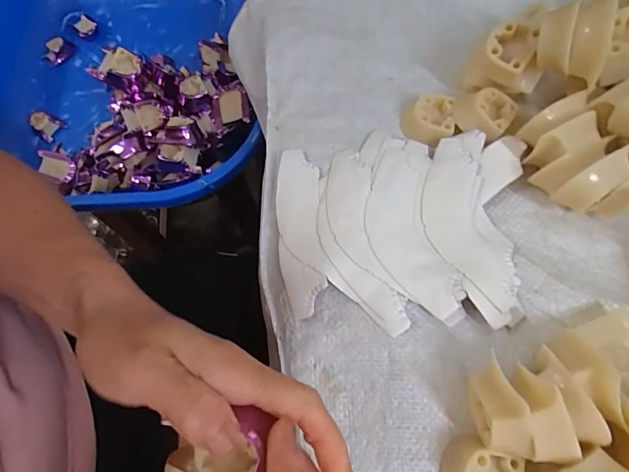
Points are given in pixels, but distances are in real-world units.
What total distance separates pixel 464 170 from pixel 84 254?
240 mm

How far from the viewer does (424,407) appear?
24.2cm

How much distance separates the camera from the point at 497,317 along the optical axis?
251mm

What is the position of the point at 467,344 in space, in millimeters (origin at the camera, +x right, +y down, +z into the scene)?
(91, 64, 257)

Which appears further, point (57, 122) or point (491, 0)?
point (57, 122)

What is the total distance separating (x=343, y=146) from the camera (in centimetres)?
30.8

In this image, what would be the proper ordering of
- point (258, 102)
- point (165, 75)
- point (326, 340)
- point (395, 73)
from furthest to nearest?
1. point (165, 75)
2. point (258, 102)
3. point (395, 73)
4. point (326, 340)

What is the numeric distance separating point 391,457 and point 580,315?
13.8 cm

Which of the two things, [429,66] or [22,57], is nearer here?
[429,66]

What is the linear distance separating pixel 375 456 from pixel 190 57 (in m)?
0.658

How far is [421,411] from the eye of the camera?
0.241 m

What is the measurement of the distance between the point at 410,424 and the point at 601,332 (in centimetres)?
11.8

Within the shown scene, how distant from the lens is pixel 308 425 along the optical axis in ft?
0.587

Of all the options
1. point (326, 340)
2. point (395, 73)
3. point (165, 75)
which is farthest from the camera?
point (165, 75)

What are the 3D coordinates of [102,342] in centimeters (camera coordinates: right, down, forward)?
(-9.0, 4.5, 17.8)

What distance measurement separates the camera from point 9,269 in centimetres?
23.5

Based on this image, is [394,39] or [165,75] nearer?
[394,39]

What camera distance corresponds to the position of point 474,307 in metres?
0.258

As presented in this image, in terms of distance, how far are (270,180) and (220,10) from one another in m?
0.554

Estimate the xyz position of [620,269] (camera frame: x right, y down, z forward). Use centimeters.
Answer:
(19.0, 2.1, 27.2)

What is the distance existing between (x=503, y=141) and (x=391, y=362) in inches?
6.47

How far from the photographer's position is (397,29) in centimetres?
35.1

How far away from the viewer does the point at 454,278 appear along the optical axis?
0.258 metres
